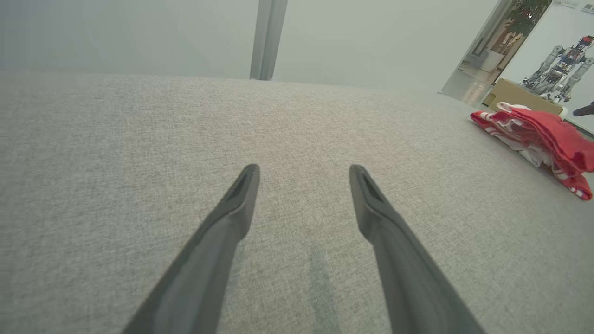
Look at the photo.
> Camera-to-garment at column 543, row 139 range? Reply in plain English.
The camera's distance to the garment at column 543, row 139 comes out to 0.313m.
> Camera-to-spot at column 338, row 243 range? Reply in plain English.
The camera's distance to the spot at column 338, row 243 comes out to 0.140m.
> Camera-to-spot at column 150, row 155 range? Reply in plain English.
The camera's distance to the spot at column 150, row 155 comes out to 0.154m.
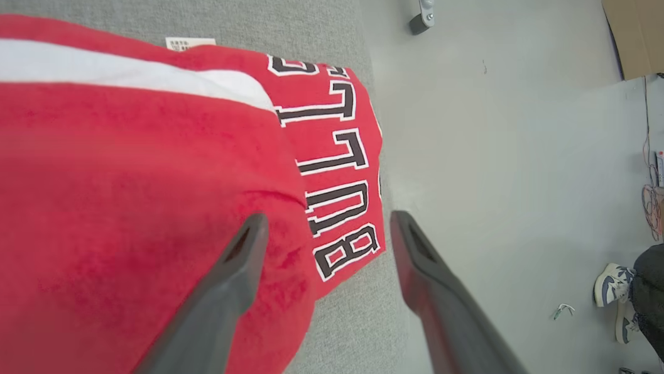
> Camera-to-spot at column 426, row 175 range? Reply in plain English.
The camera's distance to the spot at column 426, row 175 comes out to 0.862m.
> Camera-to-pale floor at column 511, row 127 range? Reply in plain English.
The camera's distance to the pale floor at column 511, row 127 comes out to 1.100m.
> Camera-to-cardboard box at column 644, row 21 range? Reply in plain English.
The camera's distance to the cardboard box at column 644, row 21 comes out to 1.556m.
